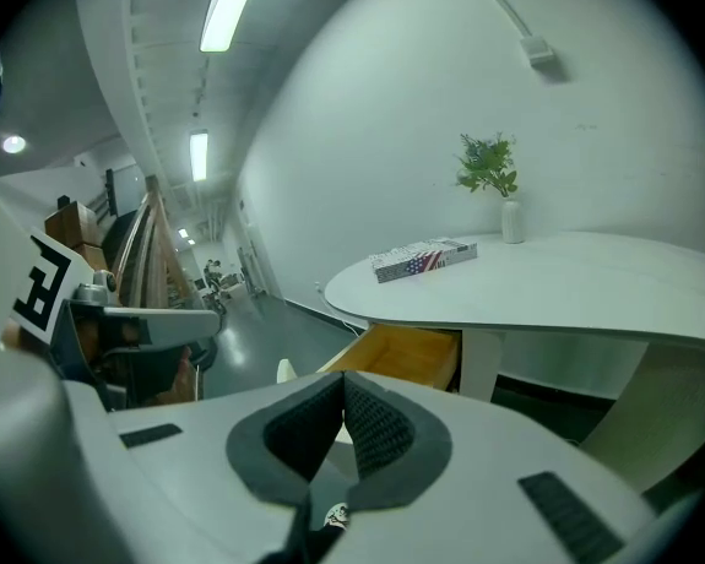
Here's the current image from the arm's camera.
The range from the camera to point (396, 350) is 20.0 inches.
The range from the camera to point (253, 248) is 119.6 inches.
The range from the camera to point (337, 114) is 32.2 inches.
